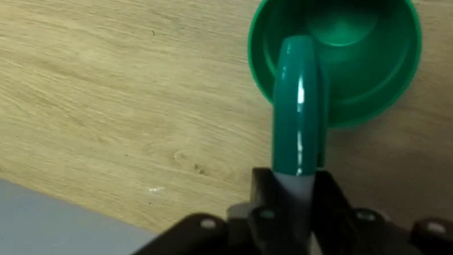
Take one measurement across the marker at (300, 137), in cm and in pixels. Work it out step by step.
Physical size ≈ 1.9 cm
Edges: (273, 137), (324, 138)
Apparent size = sqrt((324 - 273)^2 + (138 - 137)^2) = 51 px
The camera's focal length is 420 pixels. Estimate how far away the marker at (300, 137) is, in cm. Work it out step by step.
Depth = focal length * physical size / apparent size = 420 * 1.9 / 51 = 15.6 cm
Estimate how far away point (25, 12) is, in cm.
35.0
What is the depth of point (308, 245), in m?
0.15
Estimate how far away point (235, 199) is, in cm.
36.8
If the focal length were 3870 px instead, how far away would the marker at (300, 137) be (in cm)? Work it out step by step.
Depth = focal length * physical size / apparent size = 3870 * 1.9 / 51 = 144.2 cm
